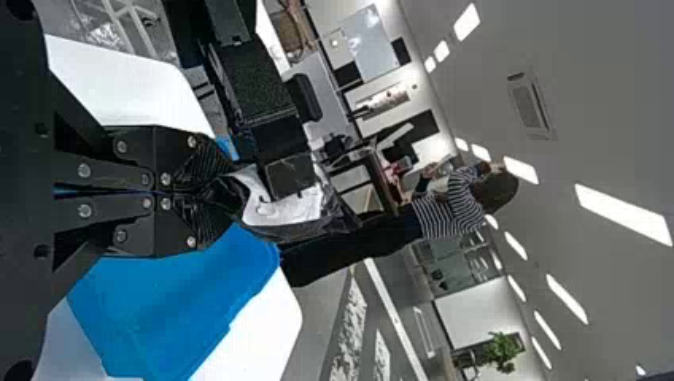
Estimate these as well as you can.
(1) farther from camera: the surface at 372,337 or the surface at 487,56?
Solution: The surface at 487,56
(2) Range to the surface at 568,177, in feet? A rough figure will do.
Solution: 12 feet
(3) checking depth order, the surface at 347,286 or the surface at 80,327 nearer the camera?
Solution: The surface at 80,327
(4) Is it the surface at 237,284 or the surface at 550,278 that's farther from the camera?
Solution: The surface at 550,278
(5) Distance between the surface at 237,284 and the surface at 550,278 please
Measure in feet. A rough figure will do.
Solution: 18 feet
